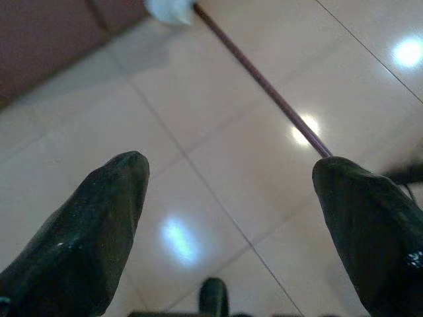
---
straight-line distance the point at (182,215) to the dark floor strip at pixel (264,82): 0.44 m
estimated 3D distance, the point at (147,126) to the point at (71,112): 0.24 m
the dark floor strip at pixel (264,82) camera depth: 0.77 m
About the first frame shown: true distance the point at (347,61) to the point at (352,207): 0.84 m
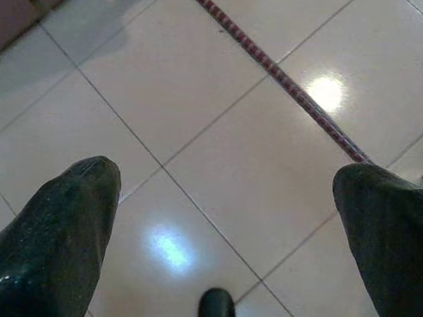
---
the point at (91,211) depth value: 0.08 m
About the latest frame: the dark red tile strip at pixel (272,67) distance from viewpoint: 0.73 m
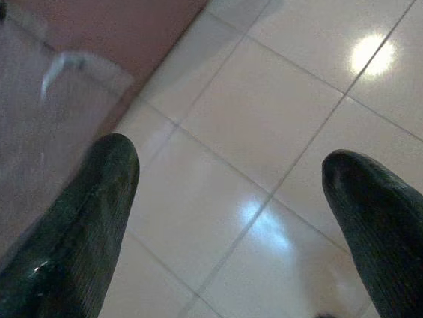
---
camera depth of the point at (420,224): 0.06 m
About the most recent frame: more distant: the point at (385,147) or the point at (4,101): the point at (385,147)
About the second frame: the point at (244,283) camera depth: 0.65 m
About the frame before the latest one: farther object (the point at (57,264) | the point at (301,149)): the point at (301,149)
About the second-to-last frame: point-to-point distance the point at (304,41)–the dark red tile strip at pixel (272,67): 0.09 m
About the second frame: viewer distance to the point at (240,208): 0.68 m
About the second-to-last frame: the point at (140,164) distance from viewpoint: 0.71 m
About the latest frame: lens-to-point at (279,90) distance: 0.73 m
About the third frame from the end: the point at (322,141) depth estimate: 0.72 m
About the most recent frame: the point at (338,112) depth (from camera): 0.69 m
